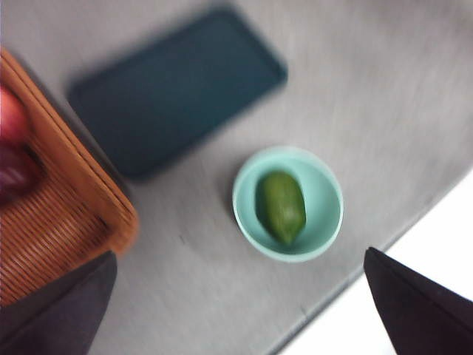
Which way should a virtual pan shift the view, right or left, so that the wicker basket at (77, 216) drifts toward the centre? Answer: Left
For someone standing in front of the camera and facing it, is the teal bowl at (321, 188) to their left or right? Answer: Left
